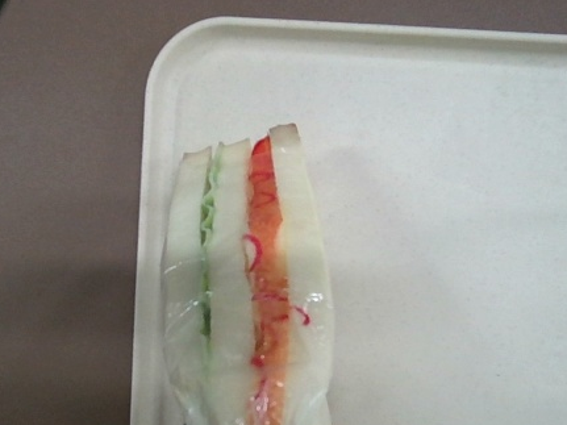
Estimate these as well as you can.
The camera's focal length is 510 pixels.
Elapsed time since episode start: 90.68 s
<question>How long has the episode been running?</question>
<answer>90.68 s</answer>
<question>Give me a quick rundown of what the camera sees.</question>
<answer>A wrapped sandwich with green and orange-red fillings between slices of white bread sits on the left part of an off-white tray. The rest of the visible tray is empty. The tray rests on a plain brownish surface.</answer>
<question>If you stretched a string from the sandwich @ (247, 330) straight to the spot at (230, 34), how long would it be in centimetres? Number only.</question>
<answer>13.9</answer>
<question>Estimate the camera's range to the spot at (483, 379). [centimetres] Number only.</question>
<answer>22.0</answer>
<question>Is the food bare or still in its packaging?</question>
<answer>It's still covered in clear plastic wrap.</answer>
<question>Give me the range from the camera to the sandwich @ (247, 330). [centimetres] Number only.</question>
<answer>13.9</answer>
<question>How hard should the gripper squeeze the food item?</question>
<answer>Gently, it's soft and squashable</answer>
